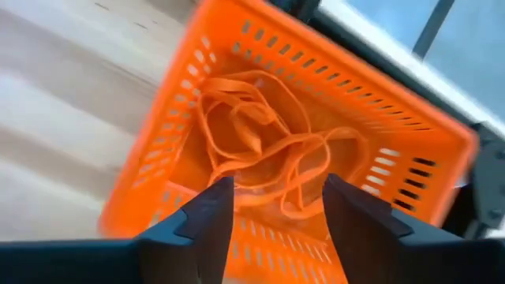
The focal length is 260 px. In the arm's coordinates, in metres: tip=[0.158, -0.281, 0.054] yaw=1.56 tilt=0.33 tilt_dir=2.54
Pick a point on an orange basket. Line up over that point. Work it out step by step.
Orange basket: at (245, 36)
Where the gripper would land: (258, 164)
Gap right in the picture ≈ -0.012 m
Gap up in the picture ≈ 0.068 m
Picture right, in the arm's axes = (cos(yaw), sin(yaw)) = (cos(1.56), sin(1.56)) = (0.011, 1.000)
Picture up, in the arm's axes = (-sin(yaw), cos(yaw)) = (-1.000, 0.011)
Move = gap right · picture right + gap up · picture up = -0.012 · (0.011, 1.000) + 0.068 · (-1.000, 0.011) = (-0.068, -0.011) m
Goal = tip + move = (0.158, -0.281) + (-0.068, -0.011) = (0.090, -0.292) m
Length of the move = √((-0.068)² + (-0.011)²) = 0.069 m
Lined up before the move (within 0.02 m)? 0.069 ≥ 0.02, so no
